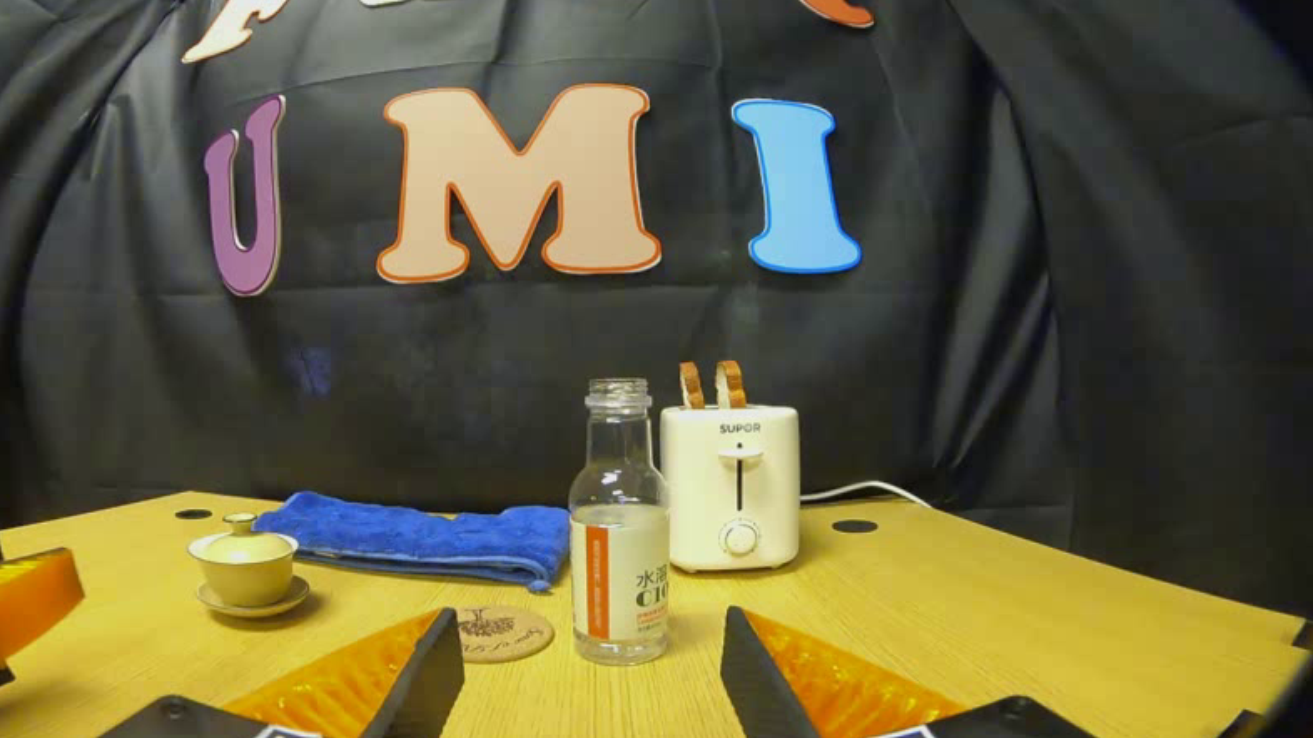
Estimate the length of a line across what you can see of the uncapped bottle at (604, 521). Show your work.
True size ≈ 5.9 cm
Endpoints: (570, 522), (667, 521)
Apparent size = sqrt((667 - 570)^2 + (522 - 521)^2) = 97 px
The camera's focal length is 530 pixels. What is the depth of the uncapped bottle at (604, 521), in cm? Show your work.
Distance from the camera = focal length * true size / apparent size = 530 * 5.9 / 97 = 32.2 cm
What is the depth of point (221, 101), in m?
0.628
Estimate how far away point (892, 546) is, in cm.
50.8
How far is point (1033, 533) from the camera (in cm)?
62.5
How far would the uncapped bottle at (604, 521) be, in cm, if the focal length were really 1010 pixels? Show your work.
Distance from the camera = focal length * true size / apparent size = 1010 * 5.9 / 97 = 61.4 cm
